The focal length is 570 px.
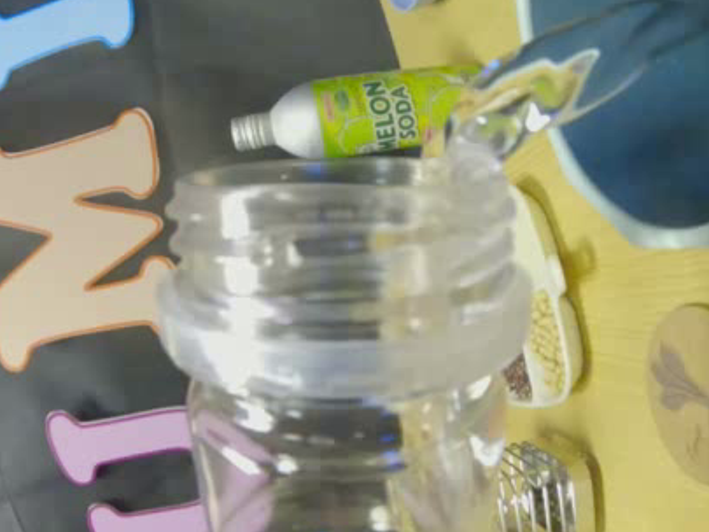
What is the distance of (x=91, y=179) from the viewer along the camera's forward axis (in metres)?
0.756

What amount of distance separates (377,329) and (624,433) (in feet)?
0.888

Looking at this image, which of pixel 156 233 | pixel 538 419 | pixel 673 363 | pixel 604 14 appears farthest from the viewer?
pixel 156 233

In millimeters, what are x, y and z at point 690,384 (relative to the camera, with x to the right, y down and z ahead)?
(151, 56, 221)

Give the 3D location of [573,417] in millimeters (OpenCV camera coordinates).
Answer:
(140, 108, 335)

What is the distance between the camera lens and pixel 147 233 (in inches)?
29.76

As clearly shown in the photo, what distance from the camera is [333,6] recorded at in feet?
2.513

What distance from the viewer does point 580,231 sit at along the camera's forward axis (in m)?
0.306

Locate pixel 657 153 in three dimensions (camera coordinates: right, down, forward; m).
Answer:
(0.053, -0.025, 0.091)

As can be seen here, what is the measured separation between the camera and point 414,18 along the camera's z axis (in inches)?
20.58

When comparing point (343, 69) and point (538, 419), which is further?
point (343, 69)

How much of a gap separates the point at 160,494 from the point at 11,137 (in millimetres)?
664

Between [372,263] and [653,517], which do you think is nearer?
[372,263]

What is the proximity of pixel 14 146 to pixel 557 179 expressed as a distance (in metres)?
0.789

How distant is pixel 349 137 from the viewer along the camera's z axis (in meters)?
0.366

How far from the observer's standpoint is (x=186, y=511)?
73.7 cm

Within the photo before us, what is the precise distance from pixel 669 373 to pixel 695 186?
0.643 feet

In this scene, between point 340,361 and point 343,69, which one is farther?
point 343,69

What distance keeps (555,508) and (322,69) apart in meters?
0.693

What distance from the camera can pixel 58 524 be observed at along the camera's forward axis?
2.372ft

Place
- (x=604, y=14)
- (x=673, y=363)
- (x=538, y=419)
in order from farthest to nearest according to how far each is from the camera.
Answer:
(x=538, y=419) → (x=673, y=363) → (x=604, y=14)

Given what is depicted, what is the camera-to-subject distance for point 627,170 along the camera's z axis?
0.296ft

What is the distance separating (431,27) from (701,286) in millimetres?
383
